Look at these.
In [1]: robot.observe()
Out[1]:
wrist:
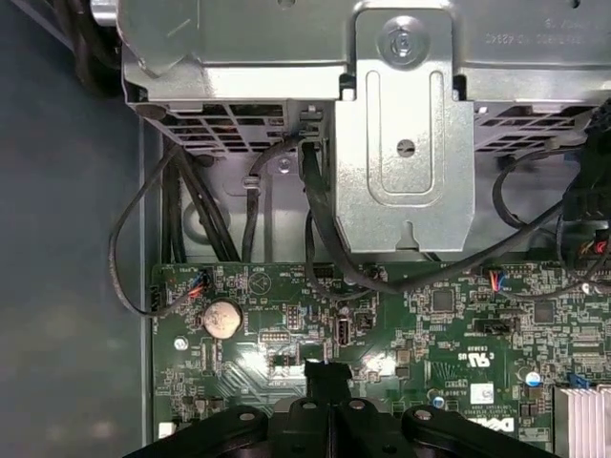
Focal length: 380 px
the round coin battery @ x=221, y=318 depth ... 0.21 metres.
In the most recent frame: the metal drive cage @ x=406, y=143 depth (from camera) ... 0.13 metres.
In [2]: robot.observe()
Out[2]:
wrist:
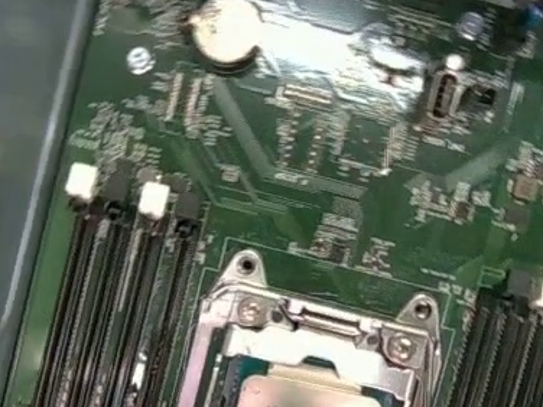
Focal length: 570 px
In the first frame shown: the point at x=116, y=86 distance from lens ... 0.15 metres.
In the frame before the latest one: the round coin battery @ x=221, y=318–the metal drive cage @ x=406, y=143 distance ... 0.13 metres.
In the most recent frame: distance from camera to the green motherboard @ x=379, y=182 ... 0.18 metres.
